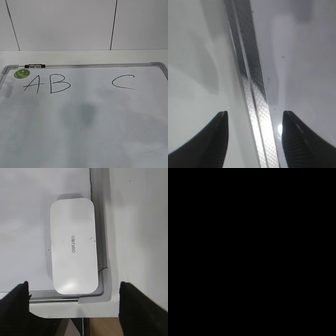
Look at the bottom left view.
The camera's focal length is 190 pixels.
What is the real-world size of the eraser at pixel 74,258 at its longest? Tell me briefly.
=> Approximately 13.7 centimetres.
In the real world, how wide is the eraser at pixel 74,258? Tell me briefly.
=> About 6.2 centimetres, judging by the image.
What's the distance from my viewpoint to the eraser at pixel 74,258? Tell me briefly.
=> 26.4 centimetres.
